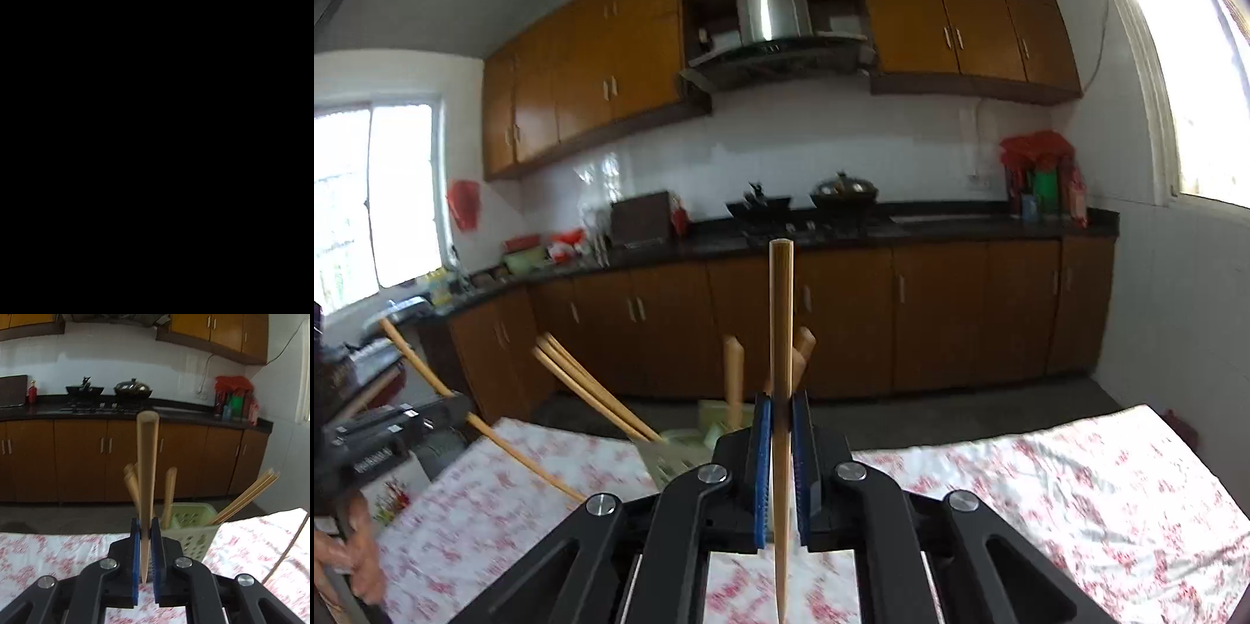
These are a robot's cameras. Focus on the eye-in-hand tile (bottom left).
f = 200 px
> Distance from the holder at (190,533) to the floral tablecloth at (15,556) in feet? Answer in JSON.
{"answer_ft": 1.2}
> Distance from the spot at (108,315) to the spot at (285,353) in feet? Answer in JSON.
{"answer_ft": 5.5}
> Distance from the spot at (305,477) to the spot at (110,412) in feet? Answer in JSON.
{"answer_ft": 5.5}
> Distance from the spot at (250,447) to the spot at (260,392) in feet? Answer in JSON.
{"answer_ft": 2.2}
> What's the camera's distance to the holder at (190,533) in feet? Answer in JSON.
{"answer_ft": 1.0}
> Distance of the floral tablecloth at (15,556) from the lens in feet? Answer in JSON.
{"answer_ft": 1.1}
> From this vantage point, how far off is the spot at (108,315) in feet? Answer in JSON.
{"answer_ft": 4.3}
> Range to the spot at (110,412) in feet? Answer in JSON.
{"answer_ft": 4.5}
